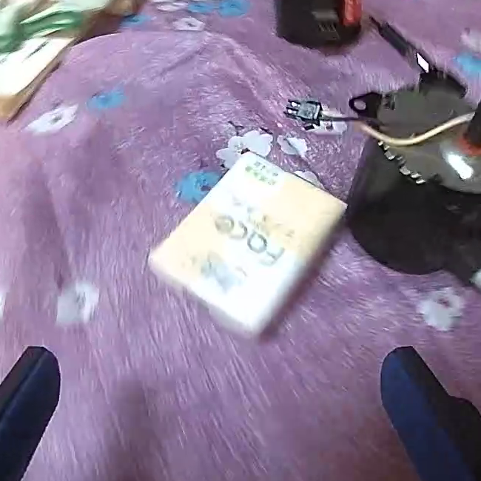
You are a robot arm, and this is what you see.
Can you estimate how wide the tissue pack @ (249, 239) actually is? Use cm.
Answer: approximately 5.0 cm
